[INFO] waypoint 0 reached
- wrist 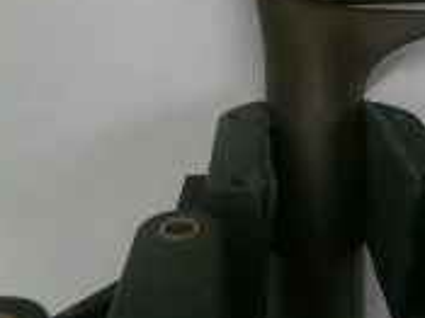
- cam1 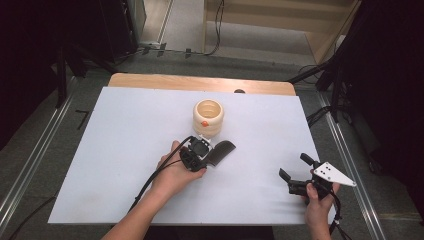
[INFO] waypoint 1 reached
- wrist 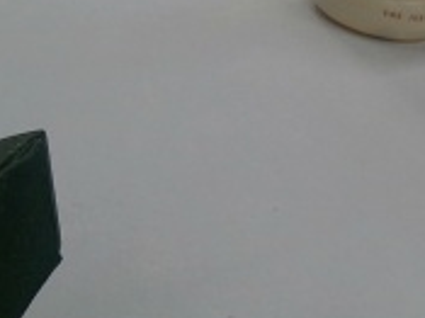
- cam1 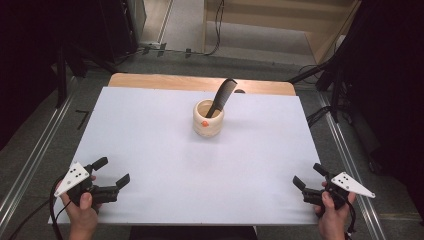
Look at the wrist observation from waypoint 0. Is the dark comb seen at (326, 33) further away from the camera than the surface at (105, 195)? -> No.
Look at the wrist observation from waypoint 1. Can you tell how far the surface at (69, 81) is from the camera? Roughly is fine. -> 26 cm.
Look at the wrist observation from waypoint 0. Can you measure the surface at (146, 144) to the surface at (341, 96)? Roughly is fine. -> 4 cm.
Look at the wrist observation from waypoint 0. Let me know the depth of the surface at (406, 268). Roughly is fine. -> 7 cm.
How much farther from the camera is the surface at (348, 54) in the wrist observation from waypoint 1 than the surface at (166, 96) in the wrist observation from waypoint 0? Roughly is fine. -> 21 cm.
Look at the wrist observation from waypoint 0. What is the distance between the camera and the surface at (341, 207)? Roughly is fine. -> 9 cm.
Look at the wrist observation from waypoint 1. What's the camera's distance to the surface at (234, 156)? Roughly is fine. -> 23 cm.
